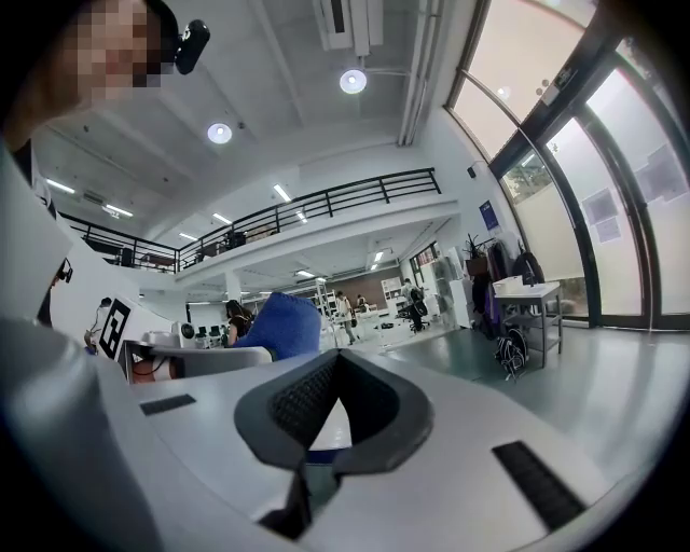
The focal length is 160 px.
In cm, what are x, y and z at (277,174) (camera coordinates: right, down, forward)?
(-189.6, -283.7, 424.7)

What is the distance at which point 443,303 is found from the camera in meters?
3.735

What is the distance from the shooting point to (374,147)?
12.680 ft

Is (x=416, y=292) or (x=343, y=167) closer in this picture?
(x=343, y=167)

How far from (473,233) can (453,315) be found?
195.7 centimetres

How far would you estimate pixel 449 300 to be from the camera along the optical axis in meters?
3.547

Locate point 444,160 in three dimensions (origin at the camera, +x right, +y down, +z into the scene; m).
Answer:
(2.279, -2.431, 2.851)

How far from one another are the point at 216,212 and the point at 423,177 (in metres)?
6.590

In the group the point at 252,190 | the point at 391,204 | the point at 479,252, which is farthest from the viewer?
the point at 252,190

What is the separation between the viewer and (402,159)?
3.665 metres

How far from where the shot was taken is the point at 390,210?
121.39 inches

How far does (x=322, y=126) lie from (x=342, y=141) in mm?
655

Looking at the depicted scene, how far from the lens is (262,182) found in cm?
436.6

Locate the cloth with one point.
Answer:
(278, 325)

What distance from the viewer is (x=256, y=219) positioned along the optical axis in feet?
12.624

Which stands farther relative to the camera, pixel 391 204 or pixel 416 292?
pixel 416 292

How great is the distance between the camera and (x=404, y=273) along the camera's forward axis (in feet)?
17.534

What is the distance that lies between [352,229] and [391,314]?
3.392 metres
